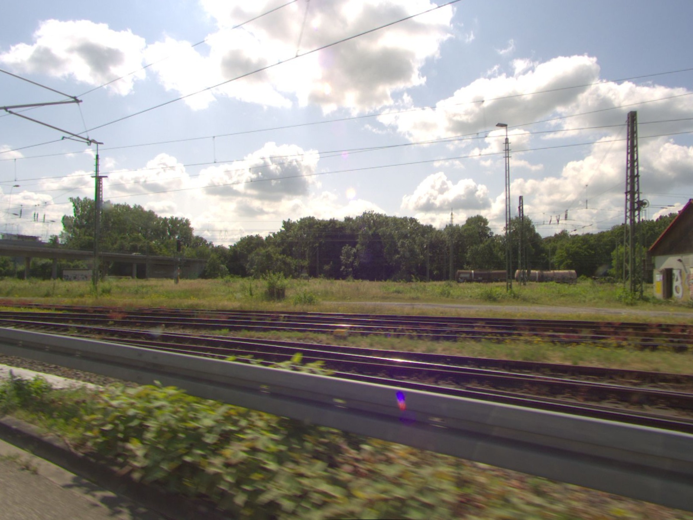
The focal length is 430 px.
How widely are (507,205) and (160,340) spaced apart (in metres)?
26.3

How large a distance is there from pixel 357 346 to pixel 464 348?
2638 millimetres

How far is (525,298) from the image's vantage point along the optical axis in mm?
29053

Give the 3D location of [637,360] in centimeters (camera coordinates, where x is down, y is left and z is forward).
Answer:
(205, -616, 864)

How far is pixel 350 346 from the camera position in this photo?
35.0 ft

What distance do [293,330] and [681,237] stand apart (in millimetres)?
27729

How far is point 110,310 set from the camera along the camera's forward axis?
70.5ft

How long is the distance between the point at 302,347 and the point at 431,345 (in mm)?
3307

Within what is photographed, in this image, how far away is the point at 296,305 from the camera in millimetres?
22277

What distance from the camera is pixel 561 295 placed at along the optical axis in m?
30.6

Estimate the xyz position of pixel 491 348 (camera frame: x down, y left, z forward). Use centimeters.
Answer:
(204, -350, 1001)

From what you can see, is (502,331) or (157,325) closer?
(502,331)

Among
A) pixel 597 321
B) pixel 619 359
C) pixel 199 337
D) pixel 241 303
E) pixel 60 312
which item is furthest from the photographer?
pixel 241 303

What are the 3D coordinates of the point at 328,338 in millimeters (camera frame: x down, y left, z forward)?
(2088, 489, 11792)

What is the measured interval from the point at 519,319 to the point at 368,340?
9340mm

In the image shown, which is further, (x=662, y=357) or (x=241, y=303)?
(x=241, y=303)

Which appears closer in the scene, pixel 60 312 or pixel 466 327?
pixel 466 327

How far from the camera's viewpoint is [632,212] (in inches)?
1063

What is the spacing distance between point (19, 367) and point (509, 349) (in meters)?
9.73

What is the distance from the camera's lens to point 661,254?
29.3 m

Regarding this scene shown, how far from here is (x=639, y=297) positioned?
26.9m

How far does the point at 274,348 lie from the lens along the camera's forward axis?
32.3 feet

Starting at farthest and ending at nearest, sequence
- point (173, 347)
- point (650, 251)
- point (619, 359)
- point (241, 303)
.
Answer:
point (650, 251), point (241, 303), point (173, 347), point (619, 359)
